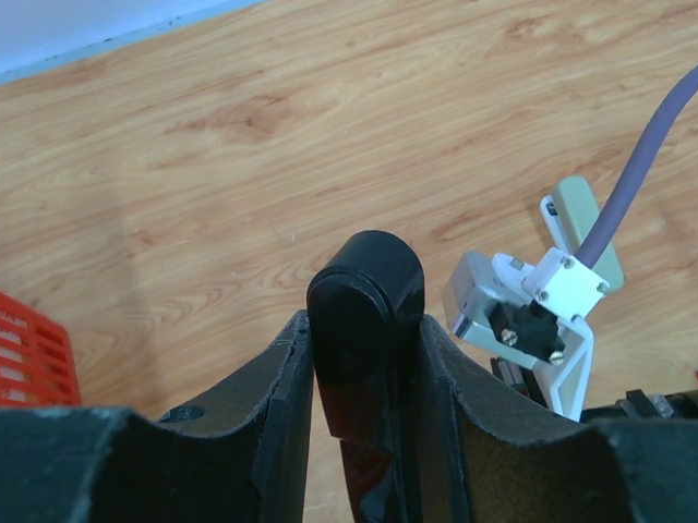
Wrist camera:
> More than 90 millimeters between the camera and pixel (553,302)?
Yes
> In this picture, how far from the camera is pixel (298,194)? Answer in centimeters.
46.6 centimeters
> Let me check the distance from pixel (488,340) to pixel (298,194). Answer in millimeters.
324 millimeters
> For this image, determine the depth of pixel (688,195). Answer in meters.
0.435 meters
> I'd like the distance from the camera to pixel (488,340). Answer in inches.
6.8 inches
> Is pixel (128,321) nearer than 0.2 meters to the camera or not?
No
